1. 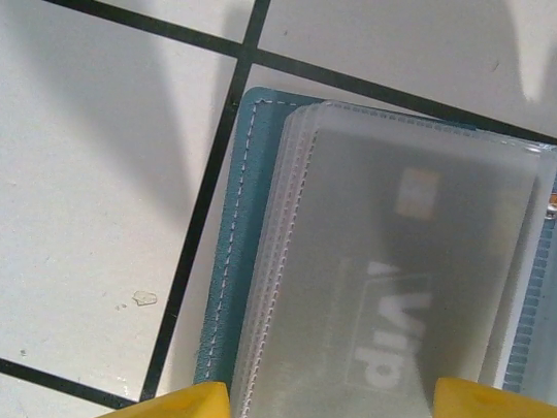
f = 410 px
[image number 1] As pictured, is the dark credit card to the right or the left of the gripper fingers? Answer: Right
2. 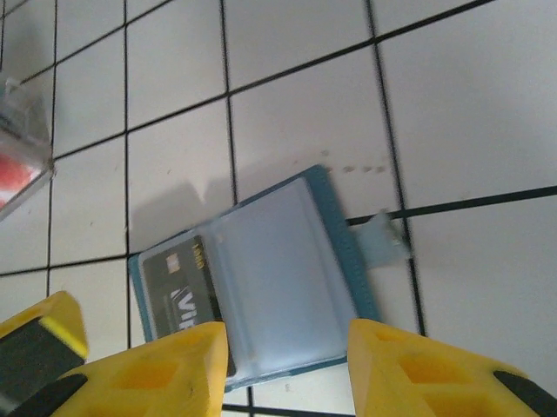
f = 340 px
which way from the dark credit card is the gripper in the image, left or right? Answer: Right
